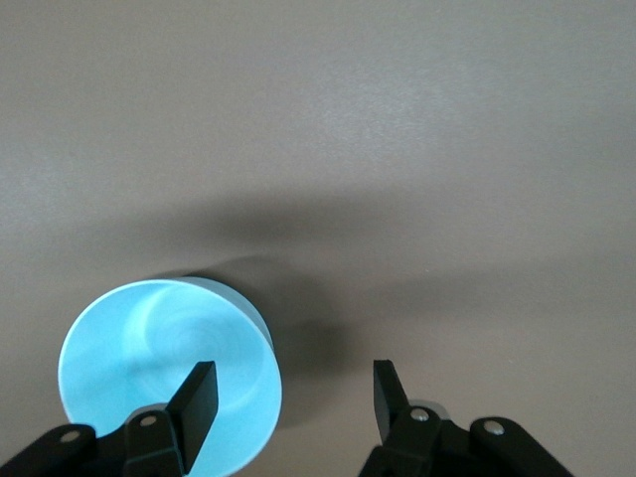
Question: Give me the range from the camera to the blue bowl at column 169, row 378. [centimeters]
Answer: 24.7

Question: Give me the range from the camera to the surface at column 24, row 112. [centimeters]
Answer: 22.3

Question: Give me the range from the camera to the surface at column 34, row 335. [centimeters]
Answer: 25.2

Question: Give me the range from the camera to the surface at column 66, row 98. [centimeters]
Answer: 22.1

Question: Give me the range from the camera to the surface at column 27, row 444. [centimeters]
Answer: 26.8

